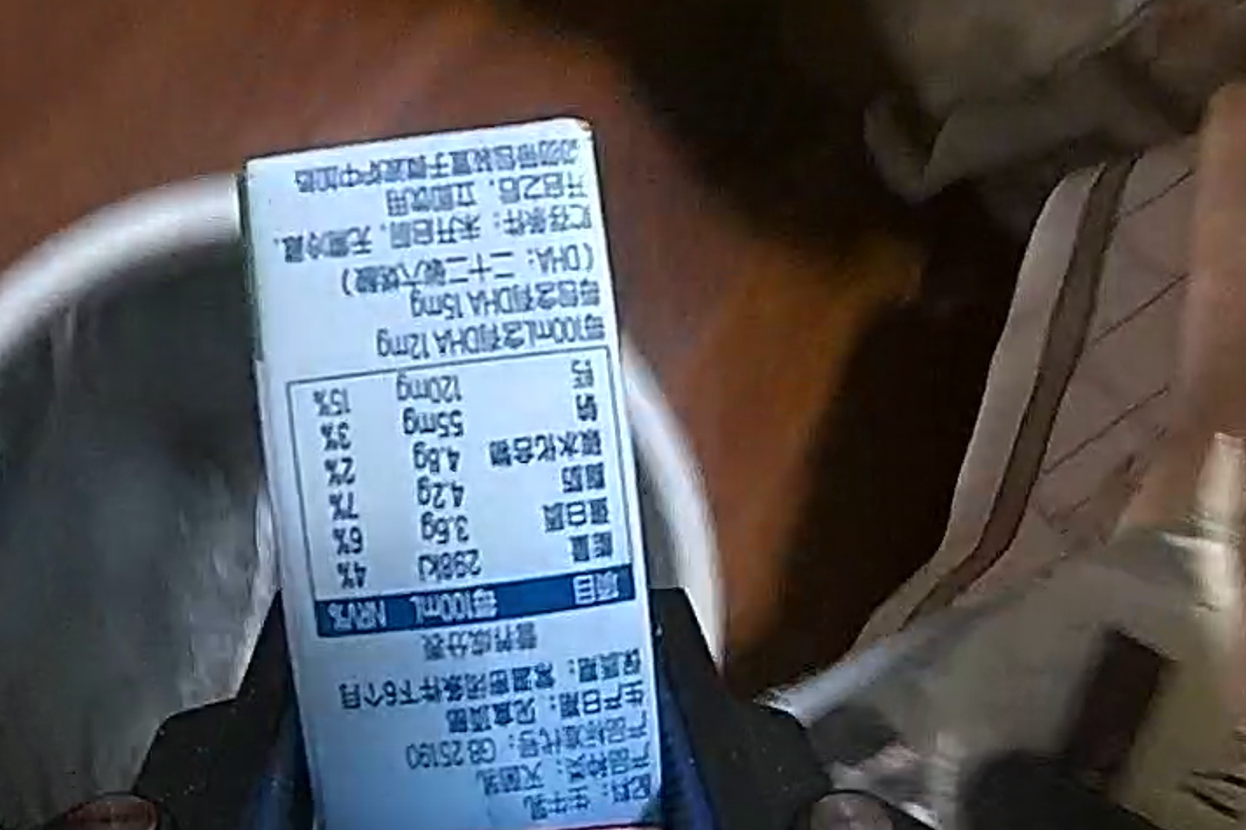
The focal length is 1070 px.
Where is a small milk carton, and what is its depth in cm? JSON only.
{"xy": [432, 283], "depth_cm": 9.2}
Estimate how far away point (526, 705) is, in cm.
9.0
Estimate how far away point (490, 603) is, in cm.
9.0
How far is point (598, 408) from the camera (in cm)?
9.3
